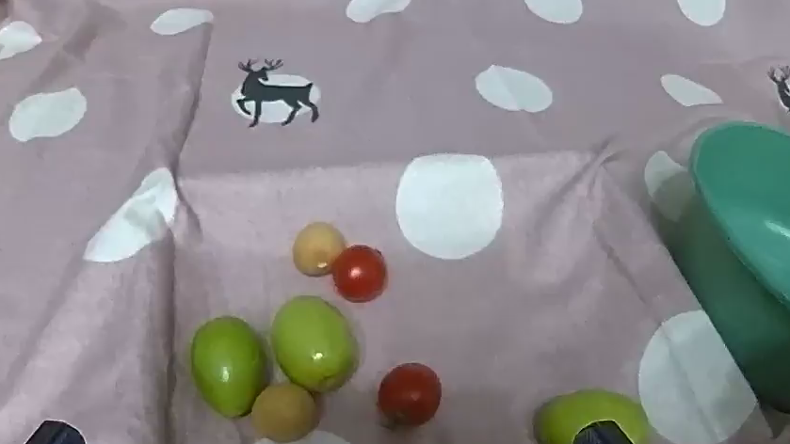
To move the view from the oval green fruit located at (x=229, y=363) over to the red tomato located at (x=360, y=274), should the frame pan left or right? right
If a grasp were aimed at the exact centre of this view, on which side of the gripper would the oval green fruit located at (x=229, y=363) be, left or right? left
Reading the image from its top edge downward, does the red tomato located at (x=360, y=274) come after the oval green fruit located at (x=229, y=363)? no
